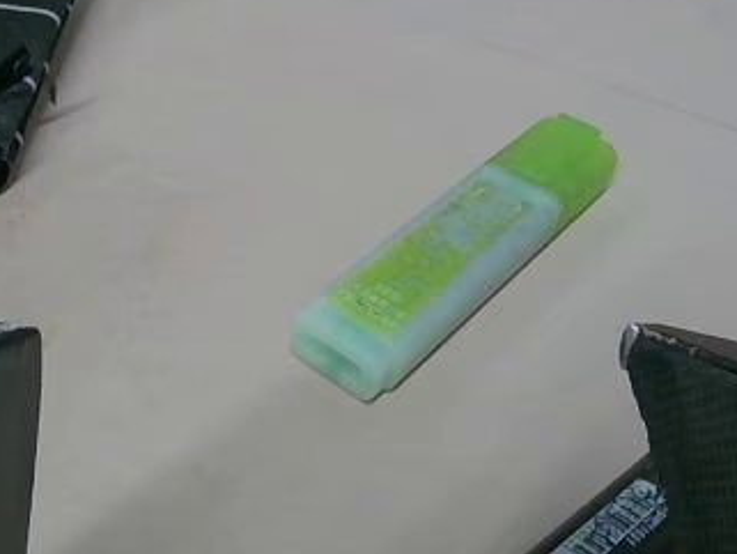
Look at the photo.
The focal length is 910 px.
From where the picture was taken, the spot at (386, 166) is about 246 millimeters away.
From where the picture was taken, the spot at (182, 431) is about 168 millimeters away.
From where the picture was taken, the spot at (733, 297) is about 223 millimeters away.
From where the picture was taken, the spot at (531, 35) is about 322 millimeters away.
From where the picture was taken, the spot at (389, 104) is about 273 millimeters away.
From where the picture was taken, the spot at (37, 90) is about 229 millimeters away.
